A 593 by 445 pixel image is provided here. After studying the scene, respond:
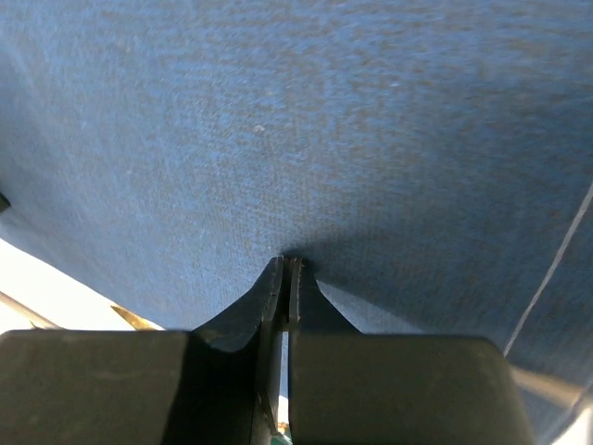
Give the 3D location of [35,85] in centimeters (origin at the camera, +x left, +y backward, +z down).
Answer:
(12.5, -16.7, -6.2)

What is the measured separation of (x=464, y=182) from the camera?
92 mm

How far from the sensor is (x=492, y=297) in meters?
0.107

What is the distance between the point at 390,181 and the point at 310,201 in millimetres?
30

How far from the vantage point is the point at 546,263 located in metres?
0.094

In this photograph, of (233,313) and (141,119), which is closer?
(233,313)

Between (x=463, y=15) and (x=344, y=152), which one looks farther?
(x=344, y=152)

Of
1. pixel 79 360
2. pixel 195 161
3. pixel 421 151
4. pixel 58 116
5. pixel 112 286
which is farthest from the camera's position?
pixel 112 286

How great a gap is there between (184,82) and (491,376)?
0.121m

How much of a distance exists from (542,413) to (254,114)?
0.459ft

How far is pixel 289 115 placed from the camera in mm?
108

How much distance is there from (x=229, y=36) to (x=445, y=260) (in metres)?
0.091

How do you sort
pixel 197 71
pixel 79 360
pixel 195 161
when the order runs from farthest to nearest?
pixel 195 161, pixel 197 71, pixel 79 360

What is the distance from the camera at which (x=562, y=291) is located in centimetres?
9.6

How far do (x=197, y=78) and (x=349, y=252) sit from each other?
77 millimetres

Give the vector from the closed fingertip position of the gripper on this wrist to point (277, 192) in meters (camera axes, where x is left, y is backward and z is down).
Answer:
(0.004, 0.021, -0.029)

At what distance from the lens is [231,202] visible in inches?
5.70

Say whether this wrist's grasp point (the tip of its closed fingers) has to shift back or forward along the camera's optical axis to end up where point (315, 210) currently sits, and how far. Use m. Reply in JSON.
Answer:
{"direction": "back", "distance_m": 0.025}

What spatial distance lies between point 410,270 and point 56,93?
17.0 centimetres

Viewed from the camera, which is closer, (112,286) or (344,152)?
(344,152)

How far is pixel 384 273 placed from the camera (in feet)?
0.408

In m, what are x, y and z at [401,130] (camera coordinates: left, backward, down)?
(-0.025, -0.093, -0.023)

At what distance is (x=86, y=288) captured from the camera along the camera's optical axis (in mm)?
312

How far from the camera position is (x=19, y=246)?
13.43 inches

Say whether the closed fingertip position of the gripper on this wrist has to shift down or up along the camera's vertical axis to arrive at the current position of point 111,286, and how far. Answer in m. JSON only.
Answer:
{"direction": "down", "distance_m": 0.031}

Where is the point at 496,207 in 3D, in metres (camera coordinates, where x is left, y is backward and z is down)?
(-0.049, -0.092, -0.003)

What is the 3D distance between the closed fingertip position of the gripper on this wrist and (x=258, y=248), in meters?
0.016
